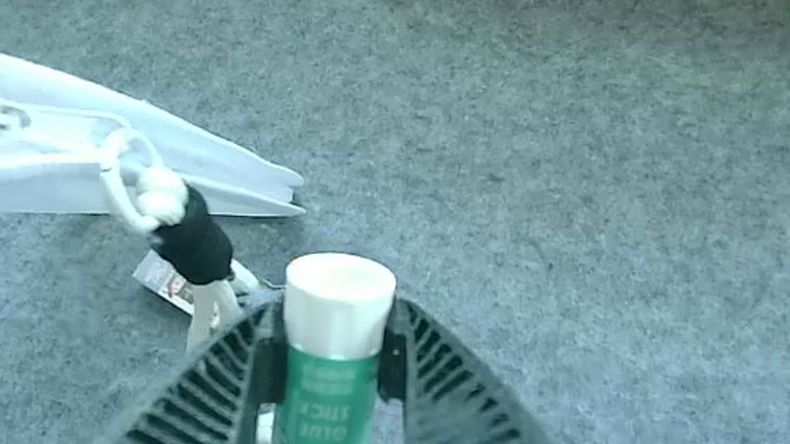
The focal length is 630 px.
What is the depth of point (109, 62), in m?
0.381
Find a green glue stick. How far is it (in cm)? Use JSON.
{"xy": [338, 298], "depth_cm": 11.5}
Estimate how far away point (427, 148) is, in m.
0.334
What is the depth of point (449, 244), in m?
0.311
